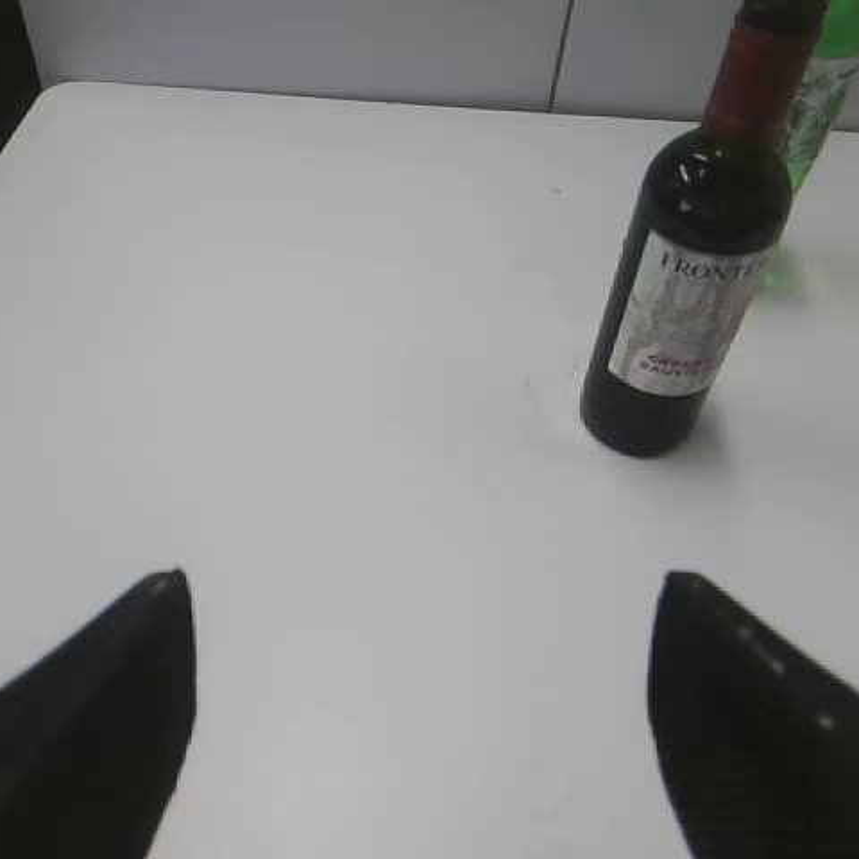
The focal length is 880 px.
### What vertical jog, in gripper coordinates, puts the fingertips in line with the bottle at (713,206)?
up: 2.4 cm

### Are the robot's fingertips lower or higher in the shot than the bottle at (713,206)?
lower

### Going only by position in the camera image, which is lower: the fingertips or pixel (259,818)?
pixel (259,818)

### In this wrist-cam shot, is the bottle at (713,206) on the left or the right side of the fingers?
right

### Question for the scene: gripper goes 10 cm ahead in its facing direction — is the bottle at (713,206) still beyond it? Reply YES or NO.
YES

